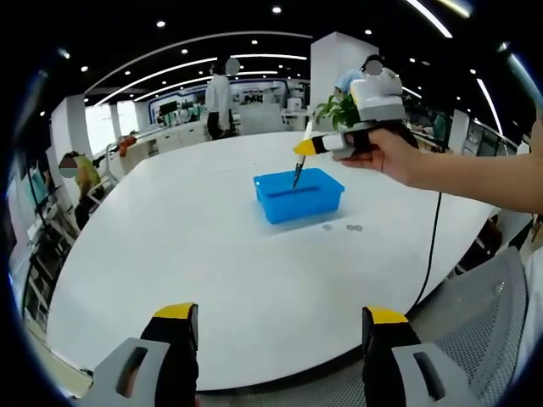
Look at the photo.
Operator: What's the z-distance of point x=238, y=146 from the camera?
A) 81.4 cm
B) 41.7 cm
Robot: A
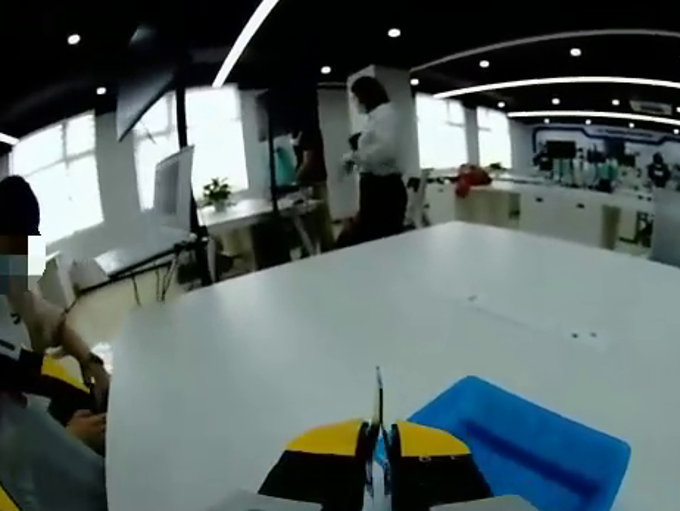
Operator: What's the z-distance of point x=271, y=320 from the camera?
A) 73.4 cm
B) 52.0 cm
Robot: B
